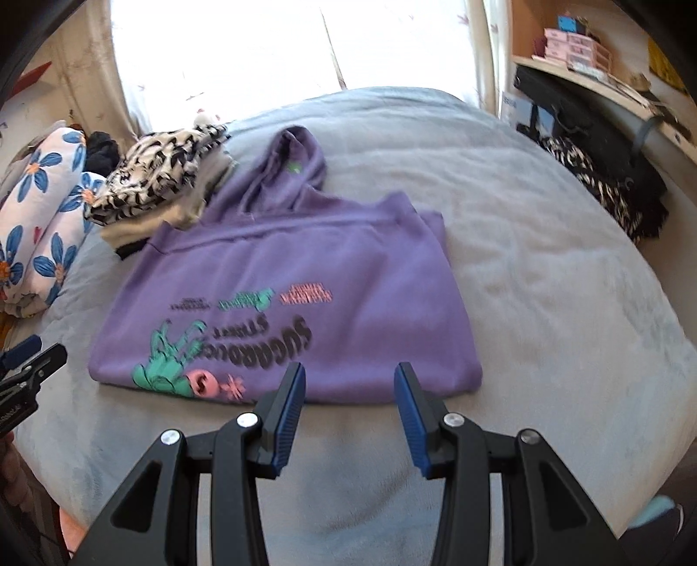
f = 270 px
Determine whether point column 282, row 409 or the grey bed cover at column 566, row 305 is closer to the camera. Between point column 282, row 409 and the grey bed cover at column 566, row 305, the one closer to the camera is point column 282, row 409.
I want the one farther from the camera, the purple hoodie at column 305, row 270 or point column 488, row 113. Depth comparison of the purple hoodie at column 305, row 270 and point column 488, row 113: the farther is point column 488, row 113.
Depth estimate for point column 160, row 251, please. In this image, the depth of point column 160, row 251 is roughly 374 millimeters.
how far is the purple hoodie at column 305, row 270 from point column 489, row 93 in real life The vector from point column 489, row 93 to the purple hoodie at column 305, row 270 has a length of 1292 millimeters.
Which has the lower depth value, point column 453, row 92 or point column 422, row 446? Comparing point column 453, row 92 with point column 422, row 446, the nearer to the camera is point column 422, row 446.
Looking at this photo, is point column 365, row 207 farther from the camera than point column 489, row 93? Nope
